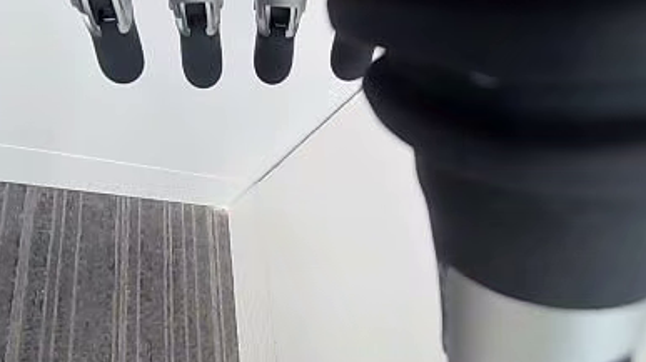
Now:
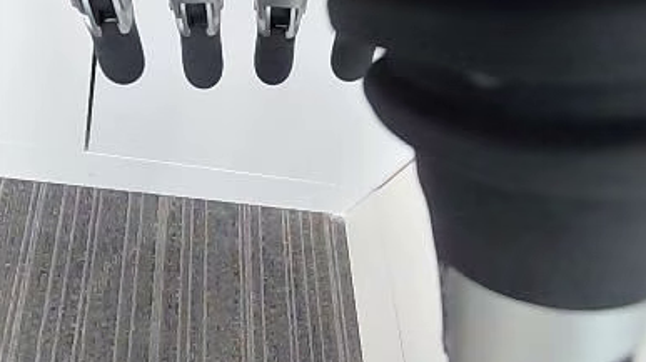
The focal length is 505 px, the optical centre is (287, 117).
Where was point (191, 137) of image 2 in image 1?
[62, 123]
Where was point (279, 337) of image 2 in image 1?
[153, 332]
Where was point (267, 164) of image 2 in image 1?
[148, 154]
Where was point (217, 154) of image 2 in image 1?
[93, 142]
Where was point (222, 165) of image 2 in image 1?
[99, 154]
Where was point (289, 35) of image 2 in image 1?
on the gripper
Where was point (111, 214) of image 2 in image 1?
out of view
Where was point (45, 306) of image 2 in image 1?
out of view
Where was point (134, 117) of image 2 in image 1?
out of view
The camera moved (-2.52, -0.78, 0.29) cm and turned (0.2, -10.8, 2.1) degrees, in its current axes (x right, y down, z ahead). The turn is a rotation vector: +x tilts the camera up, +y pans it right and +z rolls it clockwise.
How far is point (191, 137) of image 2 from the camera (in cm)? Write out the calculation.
In image 1: (62, 123)
Lens distortion: small
With the camera's turn undone = (62, 123) rotated by (-0.2, 10.8, -2.1) degrees = (169, 130)
Parallax in x = 169 - 191 = -22 px
Pixels from centre = 169 - 287 = -118 px
Depth = (focal length * move right - pixels from centre * move ahead) / parallax = (505 * (-2.52) - (-118) * 0.29) / (-22) = (-1272.6 - (-34.22)) / (-22) = -1238.38 / (-22) = 56.3 cm
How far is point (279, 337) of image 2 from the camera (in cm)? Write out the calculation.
In image 1: (153, 332)
Lens distortion: small
With the camera's turn undone = (153, 332) rotated by (-0.2, 10.8, -2.1) degrees = (259, 331)
Parallax in x = 259 - 279 = -20 px
Pixels from centre = 259 - 287 = -28 px
Depth = (focal length * move right - pixels from centre * move ahead) / parallax = (505 * (-2.52) - (-28) * 0.29) / (-20) = (-1272.6 - (-8.12)) / (-20) = -1264.48 / (-20) = 63.2 cm
